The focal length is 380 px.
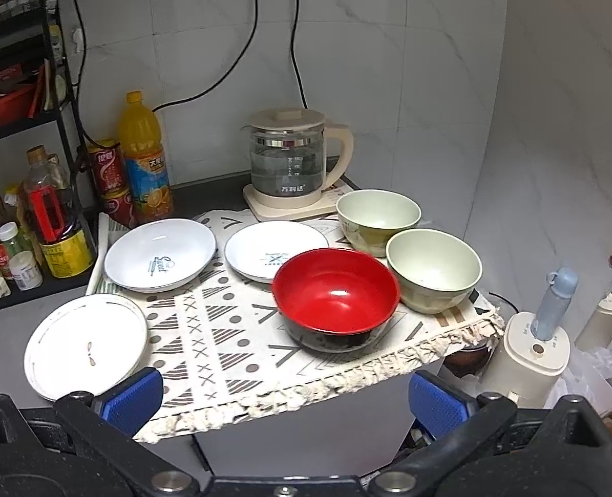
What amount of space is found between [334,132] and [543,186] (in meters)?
0.697

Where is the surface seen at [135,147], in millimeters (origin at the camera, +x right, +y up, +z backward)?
(-312, 194, -641)

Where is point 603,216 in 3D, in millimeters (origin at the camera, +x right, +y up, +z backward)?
(801, 105, -791)

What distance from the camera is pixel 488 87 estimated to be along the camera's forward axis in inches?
39.95

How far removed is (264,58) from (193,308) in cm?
53.3

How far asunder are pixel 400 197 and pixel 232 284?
35.2cm

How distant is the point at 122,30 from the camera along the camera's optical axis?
1.895 ft

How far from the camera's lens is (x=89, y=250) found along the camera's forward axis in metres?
0.598

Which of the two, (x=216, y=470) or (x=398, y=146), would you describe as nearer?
(x=216, y=470)

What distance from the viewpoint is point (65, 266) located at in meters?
0.568

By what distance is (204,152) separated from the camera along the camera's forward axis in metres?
0.796

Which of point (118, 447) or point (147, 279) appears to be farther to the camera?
point (147, 279)

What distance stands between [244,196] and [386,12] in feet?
1.847

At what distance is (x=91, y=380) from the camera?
43.2 cm

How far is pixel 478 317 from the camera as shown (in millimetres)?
563

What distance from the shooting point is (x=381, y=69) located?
0.853 meters

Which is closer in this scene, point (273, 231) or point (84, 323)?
point (84, 323)

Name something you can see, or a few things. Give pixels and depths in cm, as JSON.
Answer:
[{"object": "large flat plate", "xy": [86, 345], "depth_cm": 48.3}, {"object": "white appliance", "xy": [530, 351], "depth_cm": 80.6}, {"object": "red bowl", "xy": [336, 296], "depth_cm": 55.4}, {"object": "deep plate", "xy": [160, 254], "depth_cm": 66.4}, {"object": "small plate", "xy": [274, 251], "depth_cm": 67.1}]
